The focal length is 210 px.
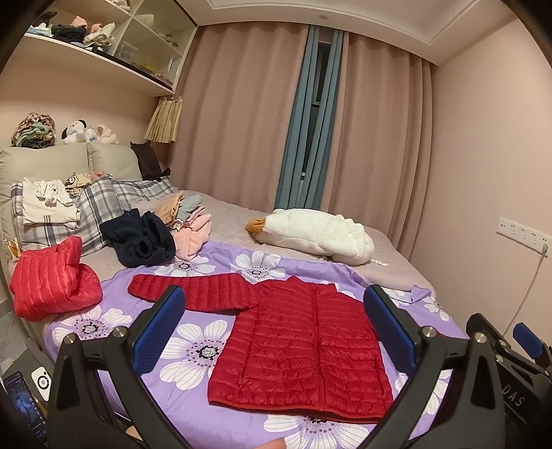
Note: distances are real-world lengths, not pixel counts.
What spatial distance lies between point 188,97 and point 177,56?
0.44 metres

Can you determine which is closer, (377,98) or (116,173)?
(116,173)

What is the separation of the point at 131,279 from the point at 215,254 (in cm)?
37.8

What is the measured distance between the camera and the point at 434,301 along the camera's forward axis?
2.305ft

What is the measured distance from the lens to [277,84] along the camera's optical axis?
139.7 centimetres

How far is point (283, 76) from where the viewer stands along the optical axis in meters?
1.38

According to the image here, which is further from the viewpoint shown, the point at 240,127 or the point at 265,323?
the point at 240,127

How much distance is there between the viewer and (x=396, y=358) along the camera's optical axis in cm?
7.1

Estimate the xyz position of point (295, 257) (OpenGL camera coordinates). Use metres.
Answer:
(0.077, -0.130, -0.871)

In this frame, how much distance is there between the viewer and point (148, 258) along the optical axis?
66.3 cm

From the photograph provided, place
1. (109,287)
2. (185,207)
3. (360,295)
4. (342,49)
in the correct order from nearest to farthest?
(109,287) < (360,295) < (185,207) < (342,49)

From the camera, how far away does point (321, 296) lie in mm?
684

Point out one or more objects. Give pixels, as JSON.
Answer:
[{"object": "phone screen", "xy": [24, 404]}, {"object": "folded white shirt", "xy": [48, 207]}]

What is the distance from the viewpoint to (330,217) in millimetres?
966

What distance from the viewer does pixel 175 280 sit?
61.5 cm

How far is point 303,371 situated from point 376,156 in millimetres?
1516

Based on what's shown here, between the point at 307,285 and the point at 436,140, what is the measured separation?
1612 mm

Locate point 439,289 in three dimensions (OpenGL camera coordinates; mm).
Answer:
(1103, -427, -1075)
